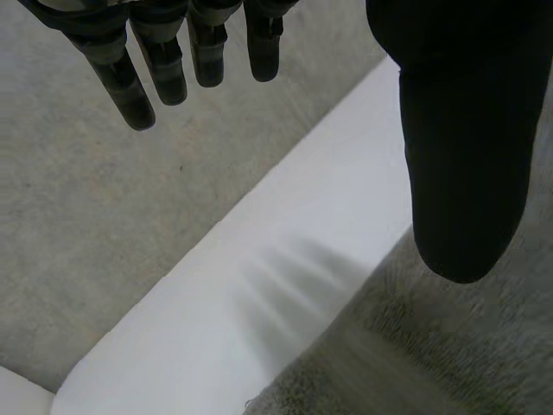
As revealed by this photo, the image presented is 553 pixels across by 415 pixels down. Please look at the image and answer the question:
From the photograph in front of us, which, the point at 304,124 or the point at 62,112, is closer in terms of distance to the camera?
the point at 62,112

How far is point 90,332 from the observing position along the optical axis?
1.641ft

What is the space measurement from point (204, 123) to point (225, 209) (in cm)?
13.9

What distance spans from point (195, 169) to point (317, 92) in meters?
0.248

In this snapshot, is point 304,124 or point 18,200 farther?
point 304,124

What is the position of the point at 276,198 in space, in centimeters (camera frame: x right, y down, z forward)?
(-0.1, -1.7, 47.2)

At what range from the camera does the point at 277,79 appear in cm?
55.3

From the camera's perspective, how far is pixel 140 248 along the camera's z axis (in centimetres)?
51.0

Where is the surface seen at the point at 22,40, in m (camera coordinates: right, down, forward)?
(-0.313, -0.209, 0.413)

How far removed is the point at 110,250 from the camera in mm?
493

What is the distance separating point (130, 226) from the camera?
0.498m

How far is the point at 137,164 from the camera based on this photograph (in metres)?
0.489

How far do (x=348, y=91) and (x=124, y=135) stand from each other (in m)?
0.382

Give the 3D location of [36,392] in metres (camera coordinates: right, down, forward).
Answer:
(-0.326, 0.246, 0.456)

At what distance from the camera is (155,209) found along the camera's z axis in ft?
1.672

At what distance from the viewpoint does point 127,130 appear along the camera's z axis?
47.7 cm

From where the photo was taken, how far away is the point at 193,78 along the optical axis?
0.499m

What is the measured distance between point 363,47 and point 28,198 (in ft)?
1.904

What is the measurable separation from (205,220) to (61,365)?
295 mm

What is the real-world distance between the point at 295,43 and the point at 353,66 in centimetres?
11.8
